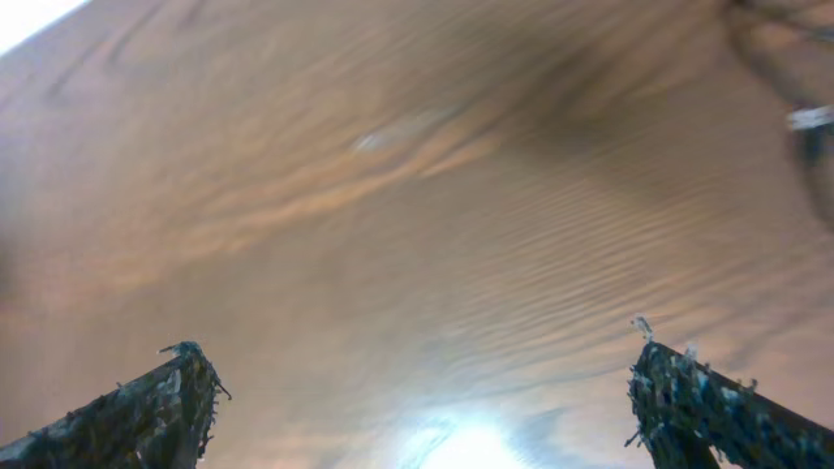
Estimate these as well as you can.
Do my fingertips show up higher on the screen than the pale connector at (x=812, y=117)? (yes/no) no
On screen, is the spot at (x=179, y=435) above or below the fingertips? below
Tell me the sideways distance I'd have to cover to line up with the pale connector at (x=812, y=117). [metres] right 0.238
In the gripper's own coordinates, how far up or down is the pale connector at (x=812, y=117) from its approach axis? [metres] up 0.029
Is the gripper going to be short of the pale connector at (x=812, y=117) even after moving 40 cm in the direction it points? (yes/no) no
